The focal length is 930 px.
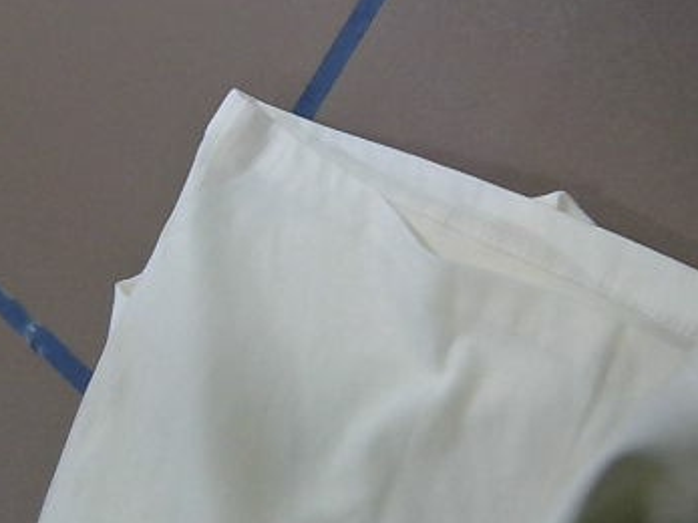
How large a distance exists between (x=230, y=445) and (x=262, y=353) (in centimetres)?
3.5

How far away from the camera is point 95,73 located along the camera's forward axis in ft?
1.357

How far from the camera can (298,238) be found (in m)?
0.345

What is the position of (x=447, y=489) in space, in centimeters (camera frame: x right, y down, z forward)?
(3.2, 7.3, 30.6)

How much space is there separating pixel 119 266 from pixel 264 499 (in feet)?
0.383

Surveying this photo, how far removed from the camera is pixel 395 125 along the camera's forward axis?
337 millimetres

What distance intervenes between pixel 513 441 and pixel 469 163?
0.094m

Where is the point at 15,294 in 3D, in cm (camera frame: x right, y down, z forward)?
(-14.3, 1.4, 41.6)

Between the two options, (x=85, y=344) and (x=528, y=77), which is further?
(x=85, y=344)

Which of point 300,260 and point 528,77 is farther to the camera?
point 300,260

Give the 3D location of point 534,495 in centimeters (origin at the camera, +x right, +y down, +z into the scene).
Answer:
(5.7, 7.2, 29.3)

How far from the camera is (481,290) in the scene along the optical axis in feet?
1.016

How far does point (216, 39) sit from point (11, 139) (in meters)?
0.116

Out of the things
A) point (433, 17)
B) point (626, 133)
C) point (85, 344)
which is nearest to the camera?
point (626, 133)

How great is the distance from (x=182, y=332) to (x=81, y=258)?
0.069 meters

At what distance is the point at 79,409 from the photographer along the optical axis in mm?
390

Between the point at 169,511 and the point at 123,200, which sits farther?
the point at 123,200

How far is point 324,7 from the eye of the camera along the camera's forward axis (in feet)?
1.178

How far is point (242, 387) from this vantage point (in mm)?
347

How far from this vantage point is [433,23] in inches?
13.22

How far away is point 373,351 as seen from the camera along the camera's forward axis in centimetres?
32.6

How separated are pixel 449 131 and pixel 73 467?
0.635 ft

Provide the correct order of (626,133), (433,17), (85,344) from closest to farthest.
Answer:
1. (626,133)
2. (433,17)
3. (85,344)
